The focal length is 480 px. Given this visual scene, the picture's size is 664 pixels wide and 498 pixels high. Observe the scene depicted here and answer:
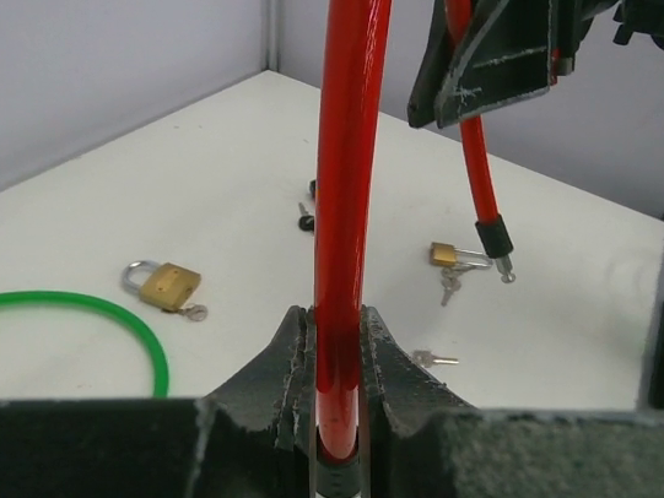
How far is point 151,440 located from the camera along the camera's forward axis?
0.113ft

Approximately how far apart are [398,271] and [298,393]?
449 mm

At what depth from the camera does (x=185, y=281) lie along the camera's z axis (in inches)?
18.68

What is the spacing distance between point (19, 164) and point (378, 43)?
0.651 m

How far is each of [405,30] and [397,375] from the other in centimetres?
77.3

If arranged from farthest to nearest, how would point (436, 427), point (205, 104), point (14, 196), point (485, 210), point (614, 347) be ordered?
1. point (205, 104)
2. point (14, 196)
3. point (614, 347)
4. point (485, 210)
5. point (436, 427)

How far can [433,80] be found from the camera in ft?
0.821

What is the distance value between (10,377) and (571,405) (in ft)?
1.595

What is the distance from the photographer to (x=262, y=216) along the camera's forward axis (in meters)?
0.582

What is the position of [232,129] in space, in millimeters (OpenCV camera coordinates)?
(-149, -179, 726)

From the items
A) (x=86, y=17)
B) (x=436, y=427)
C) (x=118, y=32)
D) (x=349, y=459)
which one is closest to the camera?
(x=436, y=427)

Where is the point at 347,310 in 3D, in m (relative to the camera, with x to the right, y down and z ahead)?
(0.004, 0.016, 0.125)

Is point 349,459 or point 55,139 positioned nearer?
point 349,459

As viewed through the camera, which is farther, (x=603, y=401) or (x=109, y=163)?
(x=109, y=163)

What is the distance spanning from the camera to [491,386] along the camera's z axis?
0.434 metres

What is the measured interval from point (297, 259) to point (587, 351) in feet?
1.033

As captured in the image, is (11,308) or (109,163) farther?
(109,163)

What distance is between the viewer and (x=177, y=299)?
45.9 centimetres

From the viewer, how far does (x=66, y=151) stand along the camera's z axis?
25.71 inches

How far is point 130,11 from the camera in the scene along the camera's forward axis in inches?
25.61

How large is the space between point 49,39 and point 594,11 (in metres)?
0.581

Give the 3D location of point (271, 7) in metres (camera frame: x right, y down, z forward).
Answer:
(-0.107, -0.428, 0.861)

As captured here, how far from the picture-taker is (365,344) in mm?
113
